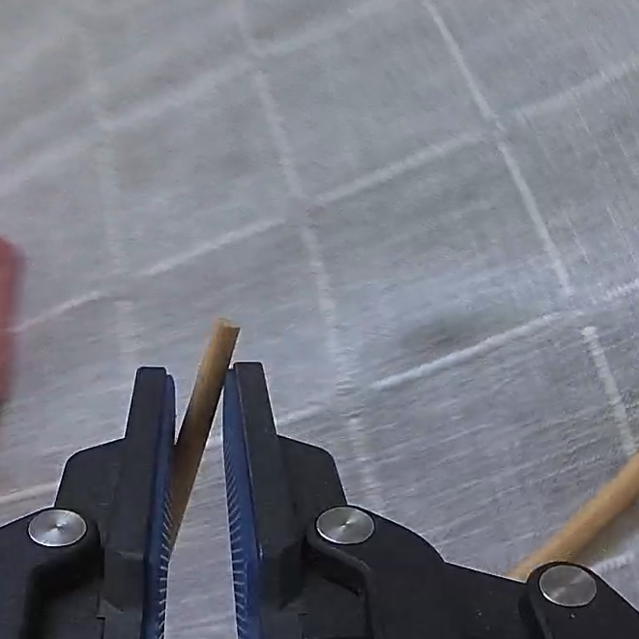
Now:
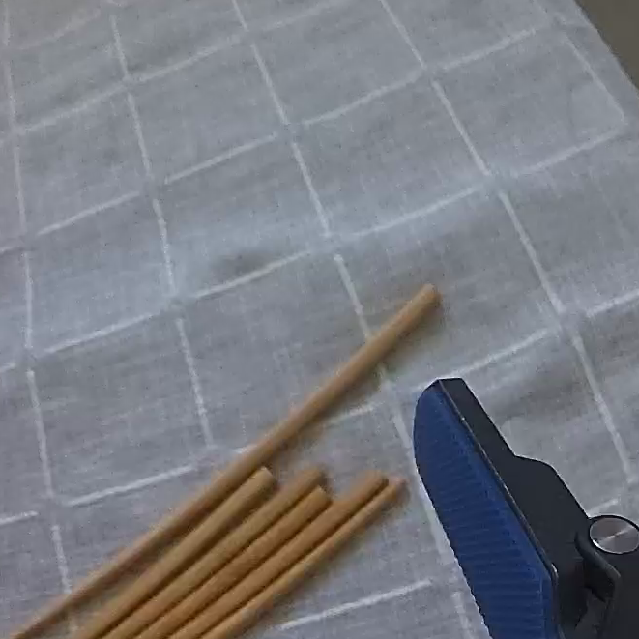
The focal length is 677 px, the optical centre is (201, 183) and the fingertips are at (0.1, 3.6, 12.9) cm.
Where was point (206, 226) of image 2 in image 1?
[386, 272]
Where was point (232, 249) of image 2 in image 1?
[427, 311]
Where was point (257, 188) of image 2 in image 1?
[457, 215]
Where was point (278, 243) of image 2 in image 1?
[497, 303]
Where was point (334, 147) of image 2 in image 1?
[562, 153]
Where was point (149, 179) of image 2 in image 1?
[295, 197]
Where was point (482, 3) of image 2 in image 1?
out of view
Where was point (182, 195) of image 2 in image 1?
[346, 223]
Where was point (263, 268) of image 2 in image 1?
[477, 343]
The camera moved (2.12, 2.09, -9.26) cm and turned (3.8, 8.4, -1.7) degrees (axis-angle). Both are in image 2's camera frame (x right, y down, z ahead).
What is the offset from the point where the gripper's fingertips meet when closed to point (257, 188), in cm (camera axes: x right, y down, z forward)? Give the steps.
Same point in image 1: (457, 215)
Lens distortion: too large to triangulate
Estimated depth: about 27.6 cm
Right of the camera = (x - centre x) * depth / focal length = (257 - 201) * 27.6 / 677 = 2.3 cm
Down from the camera = (y - centre y) * depth / focal length = (188 - 183) * 27.6 / 677 = 0.2 cm
From the fingertips = (right, down, depth) - fingertips = (2.3, 0.2, 27.6) - (0.1, 3.6, 12.9) = (2.2, -3.4, 14.7) cm
Between the fingers? no
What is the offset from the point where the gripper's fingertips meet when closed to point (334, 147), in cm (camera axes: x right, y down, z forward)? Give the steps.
Same point in image 1: (562, 153)
Lens distortion: too large to triangulate
Estimated depth: about 27.4 cm
Right of the camera = (x - centre x) * depth / focal length = (334 - 201) * 27.4 / 677 = 5.4 cm
Down from the camera = (y - centre y) * depth / focal length = (147 - 183) * 27.4 / 677 = -1.5 cm
From the fingertips = (right, down, depth) - fingertips = (5.4, -1.5, 27.4) - (0.1, 3.6, 12.9) = (5.3, -5.1, 14.5) cm
Between the fingers? no
